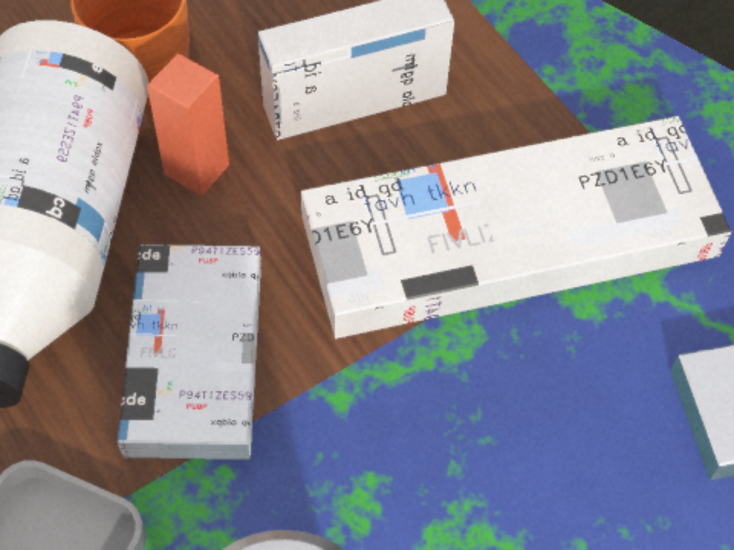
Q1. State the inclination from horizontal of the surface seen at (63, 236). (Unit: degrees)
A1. 44 degrees

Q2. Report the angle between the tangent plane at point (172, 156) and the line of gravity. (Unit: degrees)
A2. 0 degrees

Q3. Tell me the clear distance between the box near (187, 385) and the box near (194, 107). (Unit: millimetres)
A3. 32 mm

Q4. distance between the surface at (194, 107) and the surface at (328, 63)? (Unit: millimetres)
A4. 62 mm

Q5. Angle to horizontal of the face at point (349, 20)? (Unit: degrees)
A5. 0 degrees

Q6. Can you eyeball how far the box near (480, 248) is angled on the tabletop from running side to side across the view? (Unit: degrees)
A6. 14 degrees

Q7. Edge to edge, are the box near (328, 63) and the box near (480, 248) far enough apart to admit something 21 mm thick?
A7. yes

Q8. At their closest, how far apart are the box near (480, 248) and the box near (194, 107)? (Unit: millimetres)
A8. 40 mm

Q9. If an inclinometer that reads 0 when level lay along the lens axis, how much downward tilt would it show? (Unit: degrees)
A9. 60 degrees

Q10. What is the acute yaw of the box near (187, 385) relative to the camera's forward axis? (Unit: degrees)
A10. 2 degrees

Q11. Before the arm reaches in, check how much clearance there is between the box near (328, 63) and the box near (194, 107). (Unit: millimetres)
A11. 23 mm

